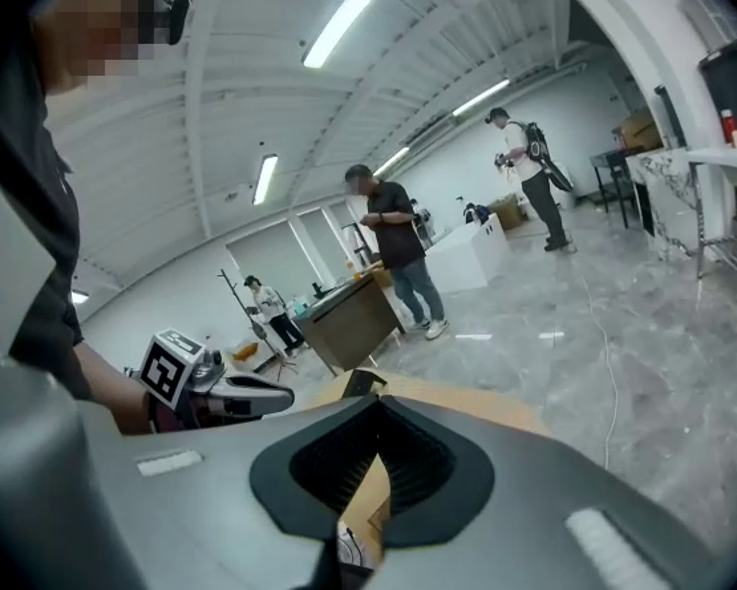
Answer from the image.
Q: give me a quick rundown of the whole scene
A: It's a wide, fisheye view of a bright white workshop-like room with strip lights on the ceiling and a shiny grey floor. Several people are standing around, including one in a dark shirt and jeans by a desk and one wearing a backpack. A gripper fills the bottom of the view, and someone close by on the left has another handheld device.
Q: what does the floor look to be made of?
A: It looks like polished grey marble or marble-look tile.
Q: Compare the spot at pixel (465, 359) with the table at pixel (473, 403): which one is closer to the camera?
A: the table at pixel (473, 403)
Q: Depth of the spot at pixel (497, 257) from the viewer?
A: approximately 2.26 metres
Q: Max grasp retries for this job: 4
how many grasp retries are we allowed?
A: Up to 4 grasp retries are allowed.
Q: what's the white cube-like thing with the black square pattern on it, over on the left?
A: A fiducial marker cube
